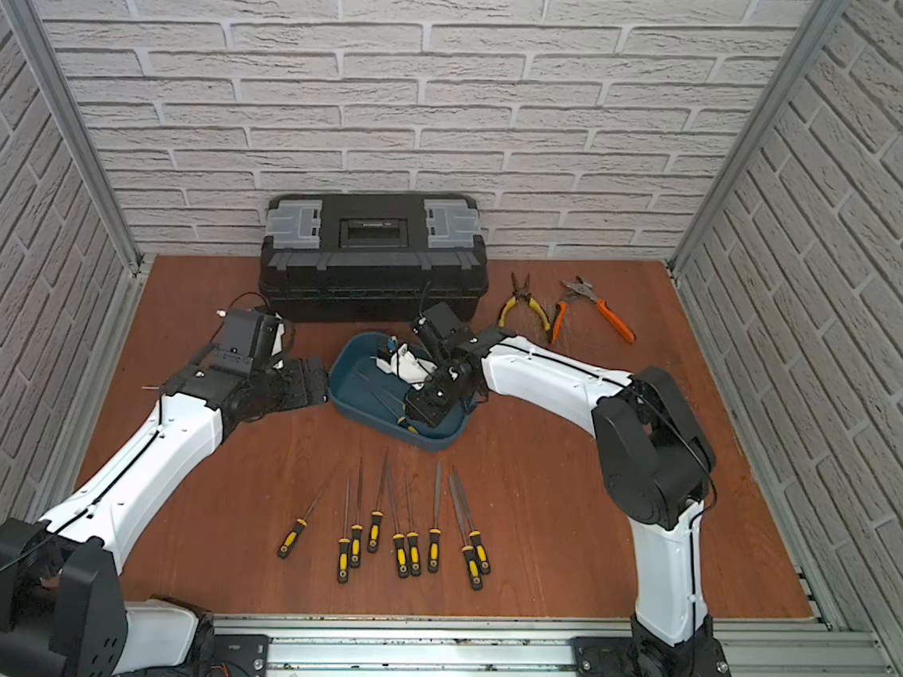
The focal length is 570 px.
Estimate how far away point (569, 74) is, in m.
0.95
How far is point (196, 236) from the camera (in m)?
1.23
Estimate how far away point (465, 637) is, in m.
0.79
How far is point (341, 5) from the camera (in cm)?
86.6
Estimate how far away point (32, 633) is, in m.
0.42
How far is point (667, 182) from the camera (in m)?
1.12
